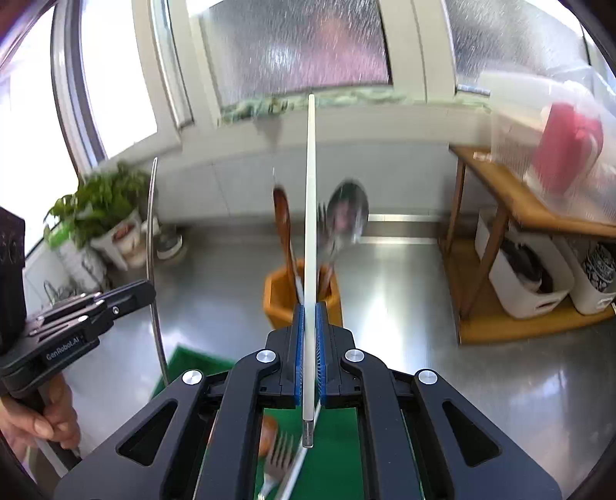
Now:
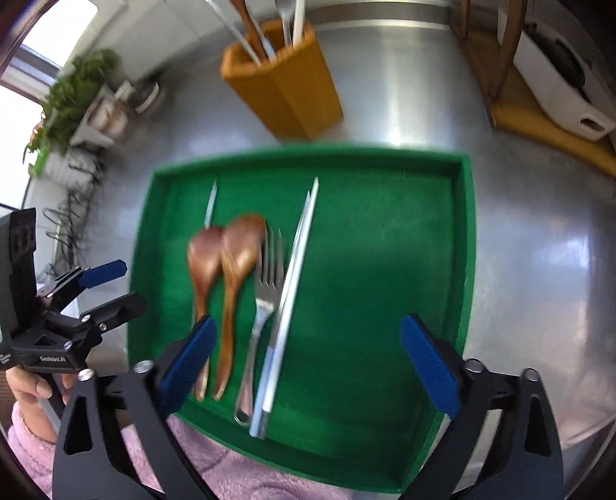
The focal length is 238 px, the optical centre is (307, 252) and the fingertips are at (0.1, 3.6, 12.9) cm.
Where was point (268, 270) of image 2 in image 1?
[277, 456]
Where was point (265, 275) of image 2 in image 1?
[274, 459]
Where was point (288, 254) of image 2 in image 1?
[293, 452]
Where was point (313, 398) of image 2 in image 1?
out of view
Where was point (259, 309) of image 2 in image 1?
[266, 481]
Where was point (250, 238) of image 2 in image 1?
[265, 432]
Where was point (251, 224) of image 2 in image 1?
[267, 423]
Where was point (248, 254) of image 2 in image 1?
[262, 443]
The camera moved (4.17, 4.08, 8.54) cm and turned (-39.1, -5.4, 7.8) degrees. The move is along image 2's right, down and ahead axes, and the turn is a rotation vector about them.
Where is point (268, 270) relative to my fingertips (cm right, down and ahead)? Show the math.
Match in image 1: (277, 456)
Lens distortion: noticeable, but triangulation still works here
Without the rotation = (277, 456) rotated by (39.1, 5.4, -7.8) degrees = (316, 258)
Shift in x = 316 - 268 = 48 px
Pixels from centre = 316 - 307 = 9 px
Depth = (focal length × move right - pixels from centre × move ahead) / shift = (238 × 4.17 - 9 × 8.54) / 48 = (992.46 - 76.86) / 48 = 915.6 / 48 = 19.1 cm
Right of the camera = (x - centre x) × depth / focal length = (268 - 307) × 19.1 / 238 = -3.1 cm
Down from the camera = (y - centre y) × depth / focal length = (270 - 252) × 19.1 / 238 = 1.4 cm
From the fingertips = (right, down, depth) - fingertips = (-3.1, 1.4, 19.1) - (0.1, 3.6, 12.9) = (-3.2, -2.2, 6.2) cm
Between the fingers? no
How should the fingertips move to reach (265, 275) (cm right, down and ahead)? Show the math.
Match in image 1: (274, 459)
Lens distortion: noticeable, but triangulation still works here
Without the rotation = (274, 459) rotated by (39.1, 5.4, -7.8) degrees = (314, 260)
Shift in x = 314 - 265 = 49 px
Pixels from centre = 314 - 307 = 7 px
Depth = (focal length × move right - pixels from centre × move ahead) / shift = (238 × 4.17 - 7 × 8.54) / 49 = (992.46 - 59.78) / 49 = 932.68 / 49 = 19.0 cm
Right of the camera = (x - centre x) × depth / focal length = (265 - 307) × 19.0 / 238 = -3.4 cm
Down from the camera = (y - centre y) × depth / focal length = (275 - 252) × 19.0 / 238 = 1.8 cm
From the fingertips = (right, down, depth) - fingertips = (-3.4, 1.8, 19.0) - (0.1, 3.6, 12.9) = (-3.5, -1.8, 6.1) cm
Between the fingers? no
